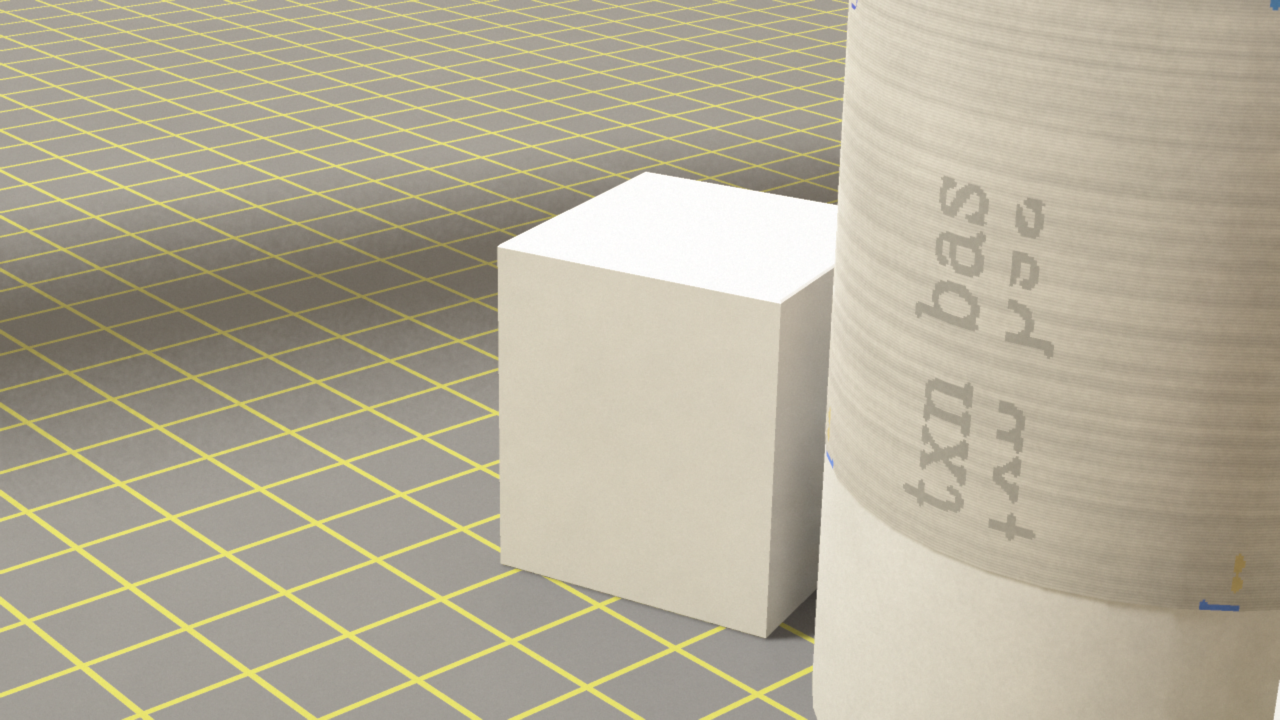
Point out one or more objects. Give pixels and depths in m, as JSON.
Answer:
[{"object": "block", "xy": [669, 398], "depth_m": 0.310}]

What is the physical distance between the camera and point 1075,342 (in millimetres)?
235

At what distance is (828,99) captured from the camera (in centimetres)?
62.4

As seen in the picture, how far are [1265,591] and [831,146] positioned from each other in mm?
345

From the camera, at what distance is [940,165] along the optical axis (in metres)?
0.241

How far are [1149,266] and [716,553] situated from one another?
105 mm

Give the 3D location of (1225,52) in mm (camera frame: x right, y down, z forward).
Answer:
(62, -33, 219)

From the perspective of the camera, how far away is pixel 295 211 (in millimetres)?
511

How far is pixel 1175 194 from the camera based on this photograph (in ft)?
0.739

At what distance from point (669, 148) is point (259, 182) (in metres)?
0.114

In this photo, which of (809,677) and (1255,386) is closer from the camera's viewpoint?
(1255,386)

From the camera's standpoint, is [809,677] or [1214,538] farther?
[809,677]

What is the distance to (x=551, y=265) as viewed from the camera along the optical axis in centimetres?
31.2

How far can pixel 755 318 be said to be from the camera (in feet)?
0.976

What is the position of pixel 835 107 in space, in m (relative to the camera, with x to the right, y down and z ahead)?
(0.059, -0.076, 0.615)

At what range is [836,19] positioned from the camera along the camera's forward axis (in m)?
0.729

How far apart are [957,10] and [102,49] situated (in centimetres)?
48.7
